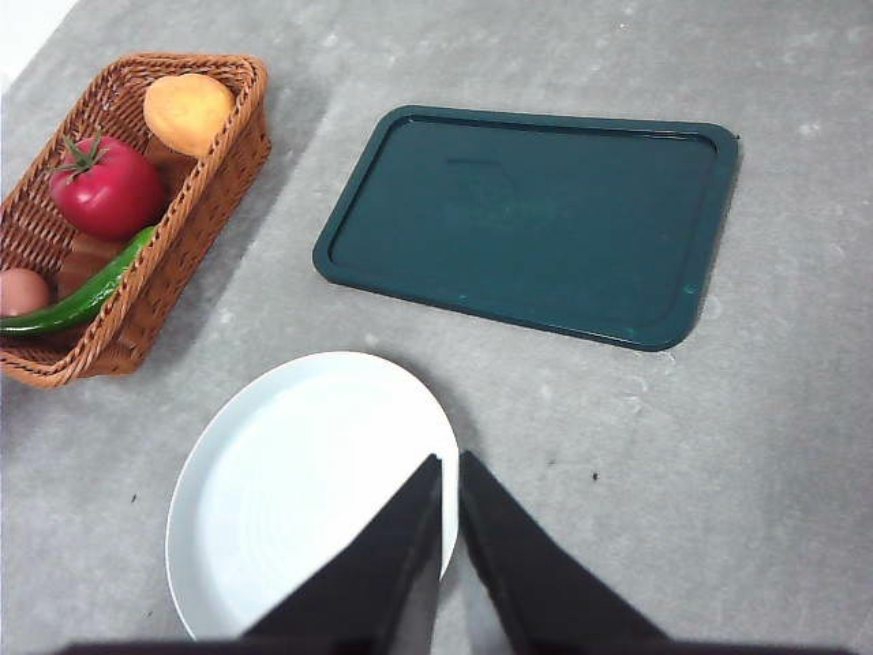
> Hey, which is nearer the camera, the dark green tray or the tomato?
dark green tray
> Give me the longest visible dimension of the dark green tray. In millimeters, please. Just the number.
262
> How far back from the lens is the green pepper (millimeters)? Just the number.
453
